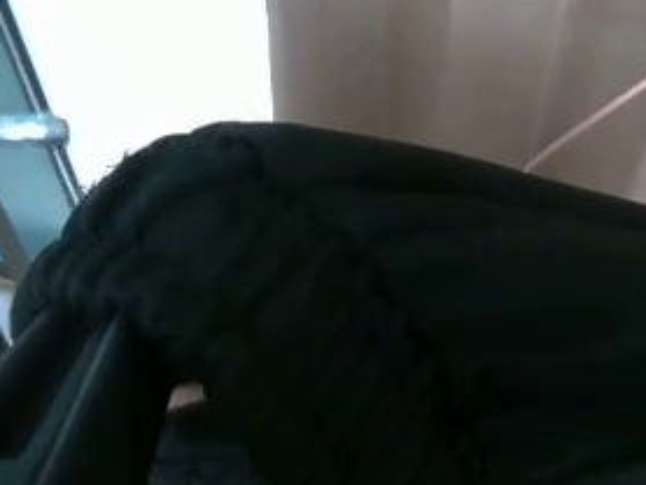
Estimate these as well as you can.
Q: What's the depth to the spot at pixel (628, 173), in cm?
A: 74.3
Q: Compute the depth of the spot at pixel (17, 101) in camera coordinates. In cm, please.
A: 132.6
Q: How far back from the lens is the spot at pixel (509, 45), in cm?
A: 68.5
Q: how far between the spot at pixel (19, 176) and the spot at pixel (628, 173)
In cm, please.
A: 107.7
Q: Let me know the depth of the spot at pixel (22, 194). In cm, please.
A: 142.7
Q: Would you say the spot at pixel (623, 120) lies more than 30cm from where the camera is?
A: Yes
